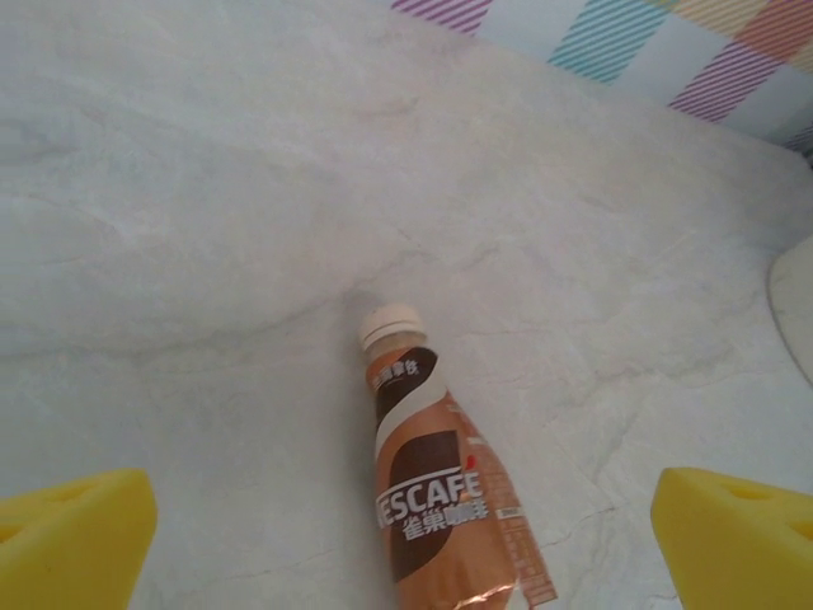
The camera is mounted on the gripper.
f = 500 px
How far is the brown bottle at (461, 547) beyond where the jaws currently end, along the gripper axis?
2.2 inches forward.
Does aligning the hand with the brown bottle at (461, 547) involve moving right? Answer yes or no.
Yes
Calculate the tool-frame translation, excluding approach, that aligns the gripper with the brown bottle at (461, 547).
0.9 inches right / 3.4 inches down.
